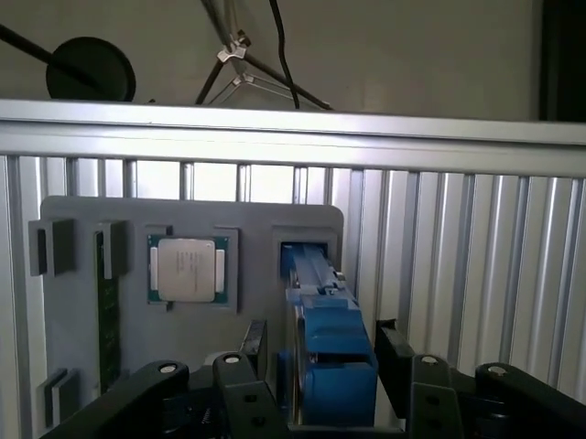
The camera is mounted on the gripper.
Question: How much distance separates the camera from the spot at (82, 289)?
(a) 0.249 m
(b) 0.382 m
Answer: a

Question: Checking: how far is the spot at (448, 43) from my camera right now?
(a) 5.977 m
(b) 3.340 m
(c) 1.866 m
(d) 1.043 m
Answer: d

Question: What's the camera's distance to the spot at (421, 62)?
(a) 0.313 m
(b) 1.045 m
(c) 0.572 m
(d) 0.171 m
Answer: b

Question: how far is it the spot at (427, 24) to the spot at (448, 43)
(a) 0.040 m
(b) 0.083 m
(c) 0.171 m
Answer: b

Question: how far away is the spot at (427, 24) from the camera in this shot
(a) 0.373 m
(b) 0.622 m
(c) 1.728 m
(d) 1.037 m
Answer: d

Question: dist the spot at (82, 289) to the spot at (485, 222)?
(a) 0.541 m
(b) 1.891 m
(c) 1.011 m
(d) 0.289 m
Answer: d

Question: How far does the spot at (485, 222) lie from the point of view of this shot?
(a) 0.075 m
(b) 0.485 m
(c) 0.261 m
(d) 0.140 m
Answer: c

